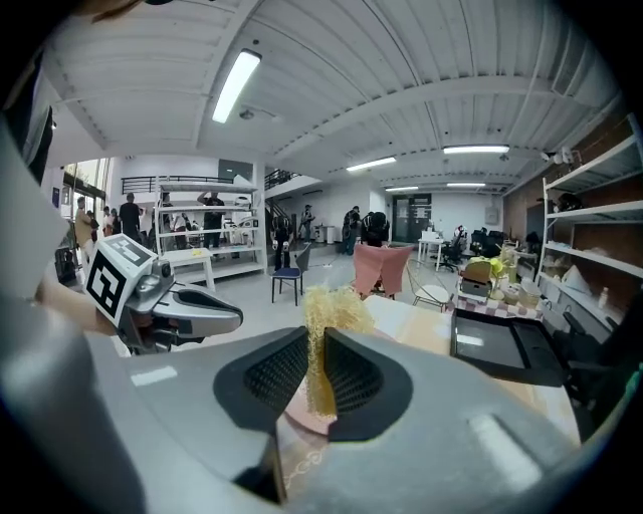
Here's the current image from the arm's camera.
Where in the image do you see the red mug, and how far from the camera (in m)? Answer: I can't spot any red mug.
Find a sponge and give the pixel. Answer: 329,314
